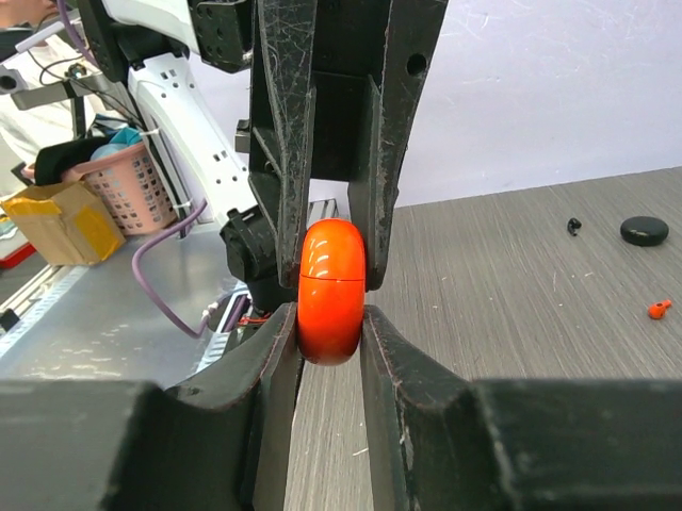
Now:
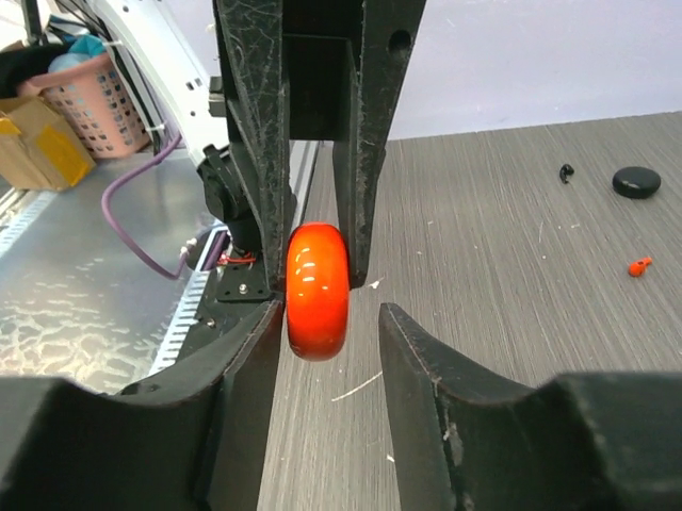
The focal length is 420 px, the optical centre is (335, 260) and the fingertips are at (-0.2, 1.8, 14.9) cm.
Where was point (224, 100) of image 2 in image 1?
[250, 132]
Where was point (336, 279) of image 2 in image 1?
[352, 273]
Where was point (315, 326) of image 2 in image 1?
[328, 325]
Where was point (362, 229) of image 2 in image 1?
[382, 221]
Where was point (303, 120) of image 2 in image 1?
[320, 158]
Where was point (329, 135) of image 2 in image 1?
[345, 174]
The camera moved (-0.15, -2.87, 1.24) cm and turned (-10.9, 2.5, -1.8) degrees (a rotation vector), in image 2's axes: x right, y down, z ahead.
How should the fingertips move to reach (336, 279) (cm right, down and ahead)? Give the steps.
Match in image 1: (352, 273)
Lens distortion: small
Without the rotation = (352, 273) rotated by (10.9, -2.5, 1.8) degrees = (335, 193)
Disparity in y = 193 - 279 = -86 px
Pixels from centre = 193 - 260 = -67 px
Depth = (focal length · move down - pixels from centre · move ahead) / disparity = (420 · (-2.87) - (-67) · 1.24) / (-86) = (-1205.4 - (-83.08)) / (-86) = -1122.32 / (-86) = 13.1 cm
Right of the camera = (x - centre x) · depth / focal length = (336 - 335) · 13.1 / 420 = 0.0 cm
Down from the camera = (y - centre y) · depth / focal length = (279 - 260) · 13.1 / 420 = 0.6 cm
Offset = (right, down, depth) - fingertips = (0.0, 0.6, 13.1) - (-0.2, 1.8, 14.9) = (0.2, -1.2, -1.8) cm
Between the fingers? no
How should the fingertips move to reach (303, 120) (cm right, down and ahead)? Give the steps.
Match in image 1: (320, 158)
Lens distortion: small
Without the rotation = (320, 158) rotated by (10.9, -2.5, 1.8) degrees = (305, 67)
Disparity in y = 67 - 120 = -53 px
Pixels from centre = 67 - 260 = -193 px
Depth = (focal length · move down - pixels from centre · move ahead) / disparity = (420 · (-2.87) - (-193) · 1.24) / (-53) = (-1205.4 - (-239.32)) / (-53) = -966.08 / (-53) = 18.2 cm
Right of the camera = (x - centre x) · depth / focal length = (303 - 335) · 18.2 / 420 = -1.4 cm
Down from the camera = (y - centre y) · depth / focal length = (120 - 260) · 18.2 / 420 = -6.1 cm
Offset = (right, down, depth) - fingertips = (-1.4, -6.1, 18.2) - (-0.2, 1.8, 14.9) = (-1.2, -7.9, 3.3) cm
Between the fingers? no
